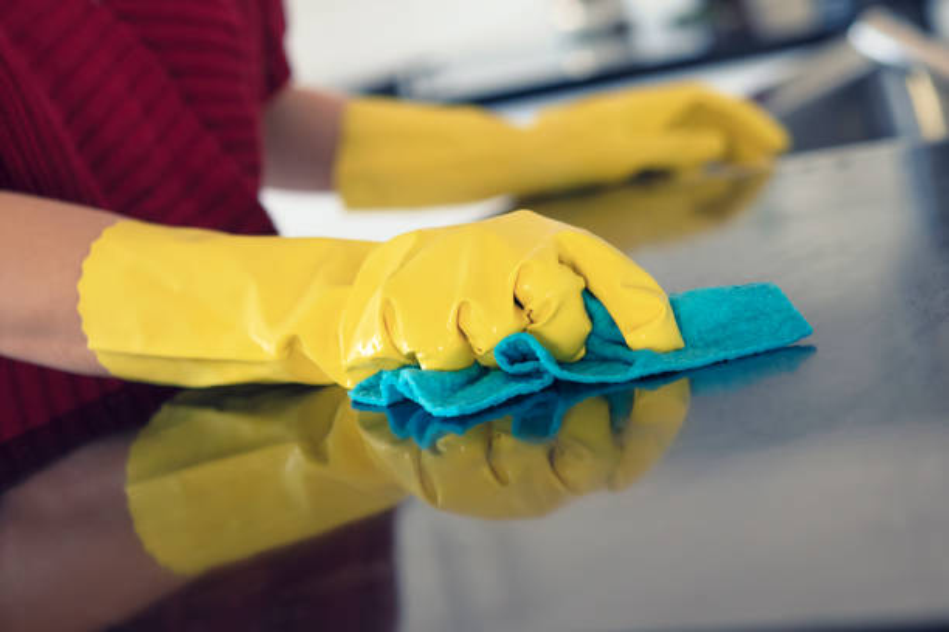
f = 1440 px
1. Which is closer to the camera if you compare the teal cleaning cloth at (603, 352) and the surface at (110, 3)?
teal cleaning cloth at (603, 352)
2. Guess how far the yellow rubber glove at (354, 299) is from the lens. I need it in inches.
23.6
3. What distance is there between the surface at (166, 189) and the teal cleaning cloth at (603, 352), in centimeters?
40.1
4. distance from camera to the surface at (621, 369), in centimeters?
55.5
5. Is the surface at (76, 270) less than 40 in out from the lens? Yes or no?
yes
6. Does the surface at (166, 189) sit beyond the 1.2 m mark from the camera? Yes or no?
no
